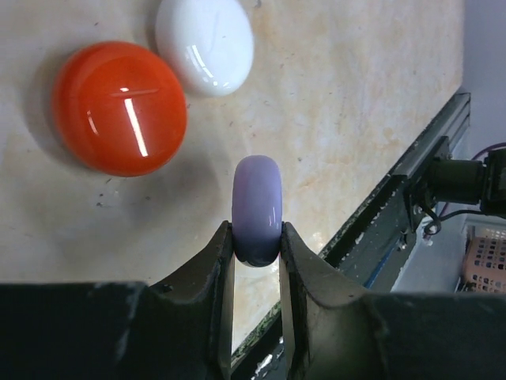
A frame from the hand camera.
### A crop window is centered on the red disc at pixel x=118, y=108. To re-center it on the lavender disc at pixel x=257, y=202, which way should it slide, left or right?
Right.

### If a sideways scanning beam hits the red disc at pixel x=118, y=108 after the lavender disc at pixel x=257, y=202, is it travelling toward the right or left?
Left.

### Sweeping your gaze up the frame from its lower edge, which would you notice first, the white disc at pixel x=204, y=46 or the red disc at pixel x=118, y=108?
The red disc.

